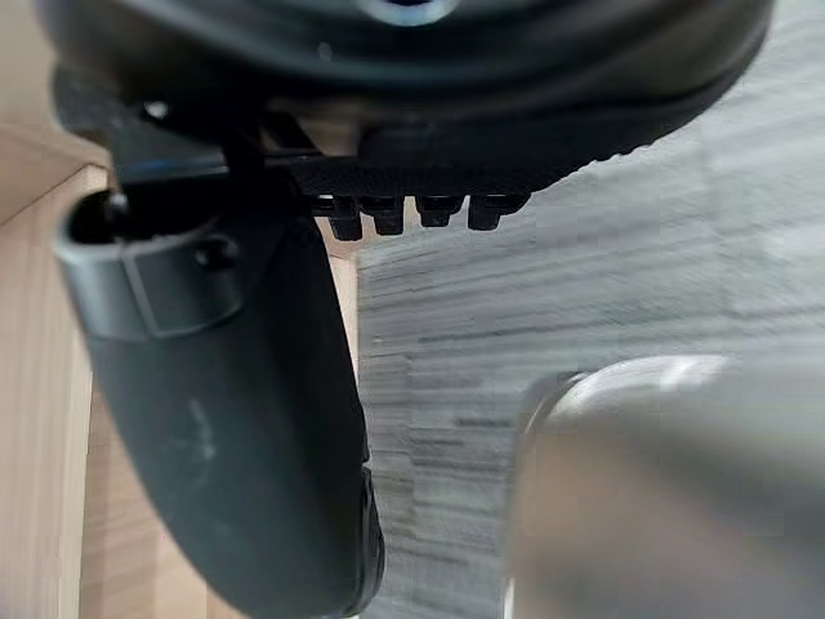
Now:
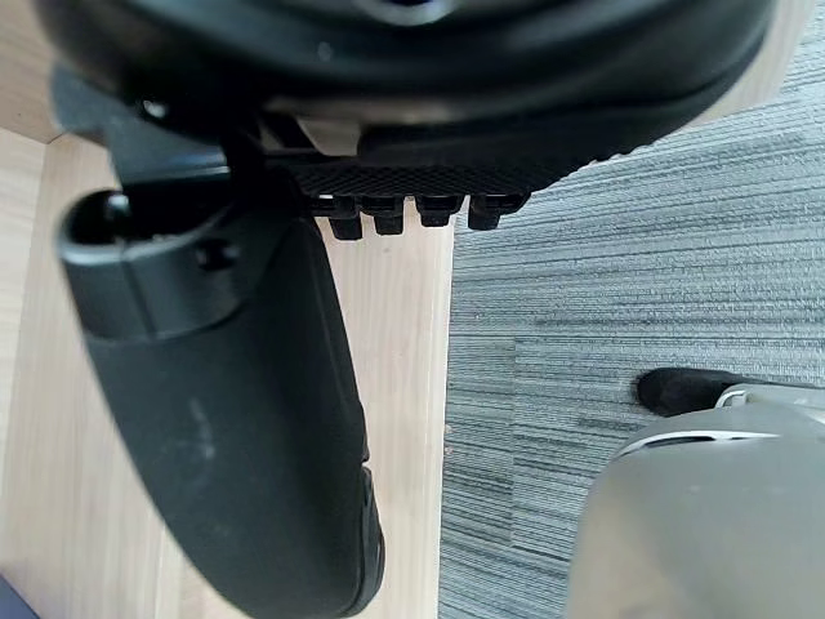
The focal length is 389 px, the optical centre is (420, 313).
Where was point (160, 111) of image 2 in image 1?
on the gripper
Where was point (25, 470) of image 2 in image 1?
out of view
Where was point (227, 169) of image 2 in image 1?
on the gripper
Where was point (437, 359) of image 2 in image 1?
hidden
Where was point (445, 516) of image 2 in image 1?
hidden
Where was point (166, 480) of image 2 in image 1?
on the gripper
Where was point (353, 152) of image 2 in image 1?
on the gripper
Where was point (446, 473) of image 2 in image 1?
hidden
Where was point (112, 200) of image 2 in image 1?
on the gripper
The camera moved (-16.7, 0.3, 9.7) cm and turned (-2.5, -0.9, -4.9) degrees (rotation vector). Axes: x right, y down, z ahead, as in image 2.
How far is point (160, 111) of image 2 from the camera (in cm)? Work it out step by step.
Same point in image 1: it moves with the camera, so can't triangulate
Depth: about 4.8 cm
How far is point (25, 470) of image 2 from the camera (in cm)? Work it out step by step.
Same point in image 1: out of view, so can't triangulate
Depth: about 34.6 cm
